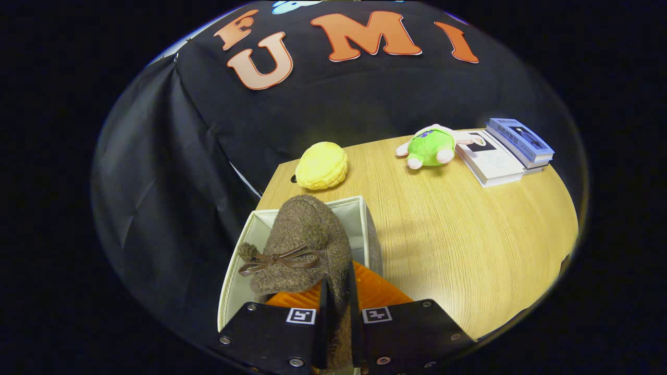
Operator: I'm trying to tell which is farther from the camera, the spot at <465, 201> or the bench at <469, 245>.
Robot: the spot at <465, 201>
Operator: Of the spot at <259, 233> and the spot at <245, 182>, which is a longer way from the camera?
Robot: the spot at <245, 182>
Operator: In the actual world, the spot at <222, 275> is how far from the bench at <469, 245>? Write numbers in words.
Robot: ninety-seven centimetres
Operator: Estimate how far from the lens the spot at <280, 279> is. Write numbers in words.
Robot: ten centimetres
Operator: Quick one: depth of the spot at <369, 78>? Write numbers in words.
Robot: forty-nine centimetres
